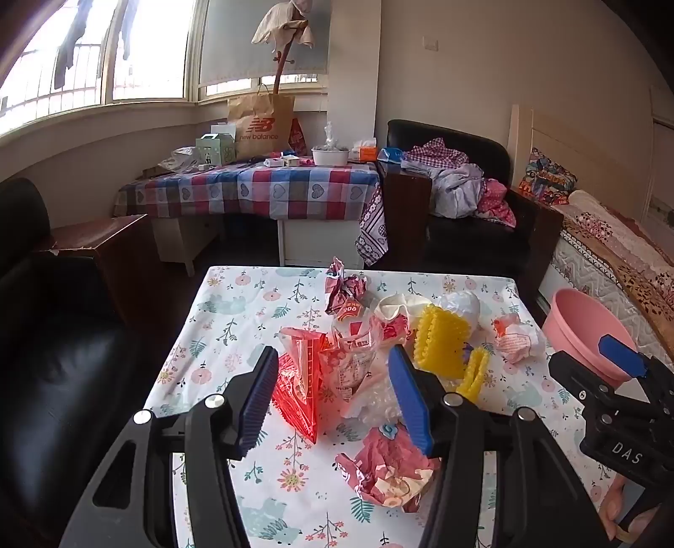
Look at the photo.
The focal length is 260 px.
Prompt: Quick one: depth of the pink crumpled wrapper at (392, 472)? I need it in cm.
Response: The pink crumpled wrapper at (392, 472) sits about 13.8 cm away.

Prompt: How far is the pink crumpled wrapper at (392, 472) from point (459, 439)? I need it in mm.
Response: About 115 mm, straight-line.

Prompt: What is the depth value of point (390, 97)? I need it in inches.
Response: 48.6 in, roughly.

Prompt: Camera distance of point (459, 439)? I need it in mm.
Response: That's 57 mm.

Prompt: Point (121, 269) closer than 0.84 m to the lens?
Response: Yes.

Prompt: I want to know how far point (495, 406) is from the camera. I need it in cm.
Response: 21.5 cm, roughly.

